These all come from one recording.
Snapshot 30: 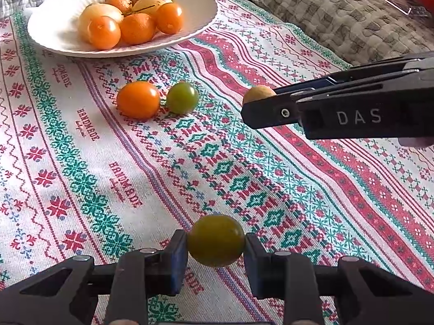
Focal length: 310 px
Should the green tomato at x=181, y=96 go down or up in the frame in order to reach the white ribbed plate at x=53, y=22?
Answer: up
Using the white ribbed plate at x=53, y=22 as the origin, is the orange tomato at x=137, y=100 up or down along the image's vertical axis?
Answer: down
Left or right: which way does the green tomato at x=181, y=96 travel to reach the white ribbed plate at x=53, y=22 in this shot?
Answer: left
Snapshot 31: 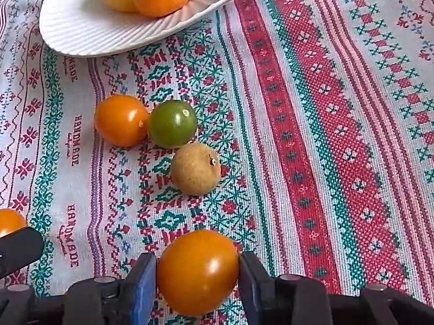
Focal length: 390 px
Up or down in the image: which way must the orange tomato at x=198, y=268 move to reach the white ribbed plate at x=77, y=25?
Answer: up
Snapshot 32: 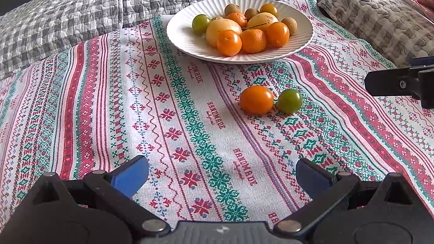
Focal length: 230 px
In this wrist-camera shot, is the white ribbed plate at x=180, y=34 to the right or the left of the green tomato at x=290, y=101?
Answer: left
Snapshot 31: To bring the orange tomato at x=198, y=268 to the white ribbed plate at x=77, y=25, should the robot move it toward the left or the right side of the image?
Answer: left
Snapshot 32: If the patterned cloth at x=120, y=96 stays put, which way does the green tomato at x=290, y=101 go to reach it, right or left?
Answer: left
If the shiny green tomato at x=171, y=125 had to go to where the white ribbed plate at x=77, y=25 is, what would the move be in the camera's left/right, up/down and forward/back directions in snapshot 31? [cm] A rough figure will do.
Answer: left: 8, up: 9, forward: 7
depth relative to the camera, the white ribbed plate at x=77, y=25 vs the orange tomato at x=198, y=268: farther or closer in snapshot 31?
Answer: farther
